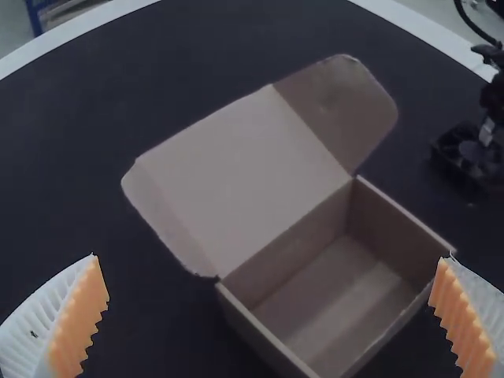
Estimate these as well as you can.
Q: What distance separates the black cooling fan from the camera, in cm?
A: Approx. 51.2 centimeters
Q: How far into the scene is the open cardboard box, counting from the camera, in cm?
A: Approx. 44.8 centimeters
